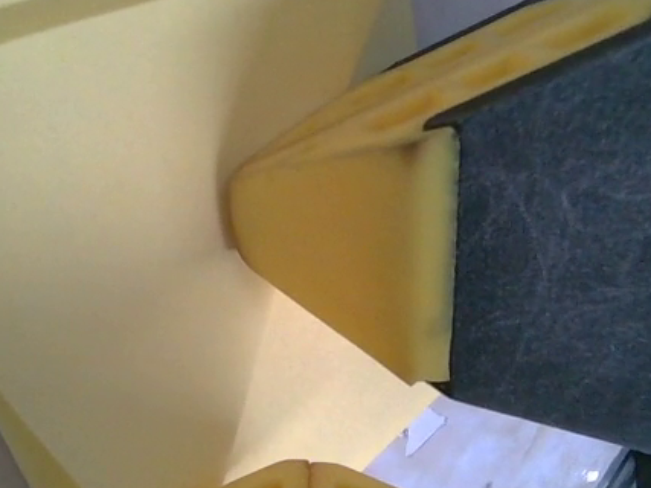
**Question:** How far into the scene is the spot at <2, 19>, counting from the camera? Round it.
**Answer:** 7 cm

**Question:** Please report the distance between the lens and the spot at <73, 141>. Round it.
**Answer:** 8 cm

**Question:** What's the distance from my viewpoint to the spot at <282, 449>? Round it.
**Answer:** 11 cm

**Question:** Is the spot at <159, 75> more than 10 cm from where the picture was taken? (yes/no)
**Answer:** No

